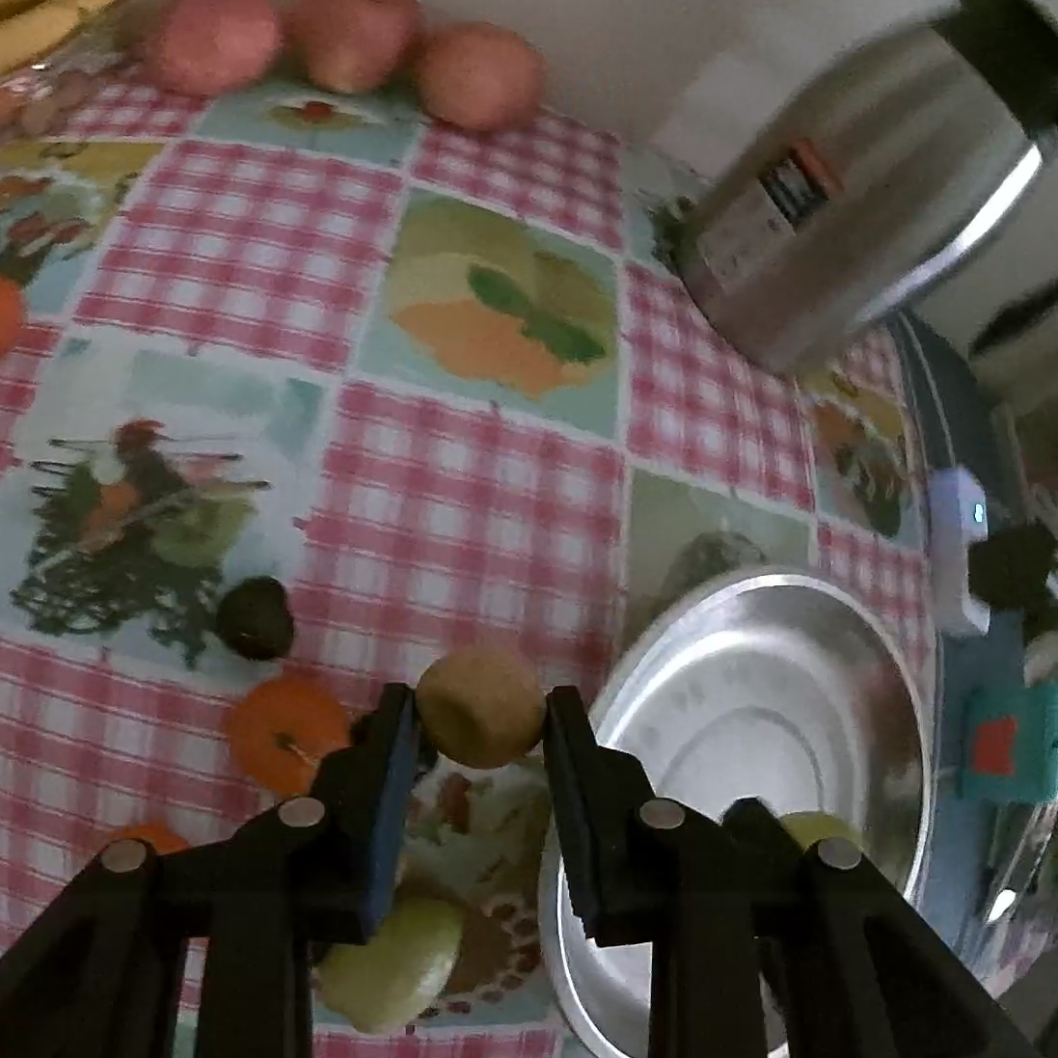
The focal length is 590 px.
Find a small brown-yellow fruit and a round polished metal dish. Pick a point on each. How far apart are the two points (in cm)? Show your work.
Small brown-yellow fruit: at (475, 699), depth: about 11.2 cm
Round polished metal dish: at (771, 691), depth: about 24.2 cm
Gap across the image: about 14.1 cm
Depth gap = 24.2 - 11.2 = 13.0 cm
Total distance = sqrt(gap across the image^2 + depth gap^2) = sqrt(14.1^2 + 13.0^2) = 19.2 cm
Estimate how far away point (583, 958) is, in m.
0.18
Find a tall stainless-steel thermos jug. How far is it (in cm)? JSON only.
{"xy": [899, 159], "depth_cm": 16.8}
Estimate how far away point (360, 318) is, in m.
0.23
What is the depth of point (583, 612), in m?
0.22
